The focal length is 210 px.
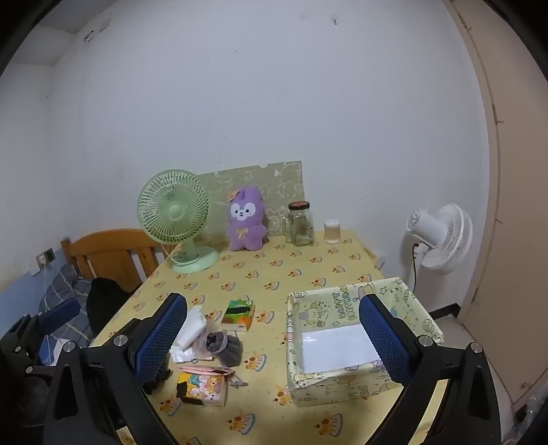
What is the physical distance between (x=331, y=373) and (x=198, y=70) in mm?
955

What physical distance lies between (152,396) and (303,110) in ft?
2.921

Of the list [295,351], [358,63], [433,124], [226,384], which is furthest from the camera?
[433,124]

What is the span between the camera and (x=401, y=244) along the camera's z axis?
82.4 cm

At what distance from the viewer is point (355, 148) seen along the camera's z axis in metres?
0.698

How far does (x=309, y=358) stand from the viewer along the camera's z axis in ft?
0.961

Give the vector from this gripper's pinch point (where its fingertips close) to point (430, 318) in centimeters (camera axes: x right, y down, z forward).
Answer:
(20.5, 7.1, 7.4)

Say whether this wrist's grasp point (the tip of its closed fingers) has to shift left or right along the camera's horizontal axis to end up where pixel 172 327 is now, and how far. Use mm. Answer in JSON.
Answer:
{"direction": "left", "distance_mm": 50}

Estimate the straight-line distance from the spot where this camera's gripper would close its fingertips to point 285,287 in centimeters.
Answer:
39.0

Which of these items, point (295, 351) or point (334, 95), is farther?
point (334, 95)

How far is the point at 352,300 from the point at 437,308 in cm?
118.2

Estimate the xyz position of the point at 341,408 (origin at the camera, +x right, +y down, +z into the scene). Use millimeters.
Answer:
(94, 233, 203)

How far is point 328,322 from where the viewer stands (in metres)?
0.333

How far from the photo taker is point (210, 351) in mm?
291

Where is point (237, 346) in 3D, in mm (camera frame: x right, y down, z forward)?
(-58, 184, 315)

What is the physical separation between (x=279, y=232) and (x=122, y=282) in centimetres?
89.8

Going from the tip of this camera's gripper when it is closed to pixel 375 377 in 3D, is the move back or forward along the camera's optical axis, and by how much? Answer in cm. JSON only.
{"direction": "forward", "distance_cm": 5.3}

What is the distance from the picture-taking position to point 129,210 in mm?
811

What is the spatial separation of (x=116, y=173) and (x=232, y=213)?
0.615 metres

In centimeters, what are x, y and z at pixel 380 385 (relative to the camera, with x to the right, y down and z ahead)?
(13.9, 19.3, 19.4)

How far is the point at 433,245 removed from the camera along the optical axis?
2.061 ft

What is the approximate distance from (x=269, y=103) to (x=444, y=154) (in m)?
0.793

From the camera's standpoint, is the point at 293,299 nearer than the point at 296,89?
Yes

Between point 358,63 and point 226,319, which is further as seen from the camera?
point 358,63

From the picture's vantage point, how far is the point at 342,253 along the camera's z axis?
0.629m

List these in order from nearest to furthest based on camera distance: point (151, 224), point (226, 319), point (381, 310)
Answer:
point (381, 310)
point (226, 319)
point (151, 224)

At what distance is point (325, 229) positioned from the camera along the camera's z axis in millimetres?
699
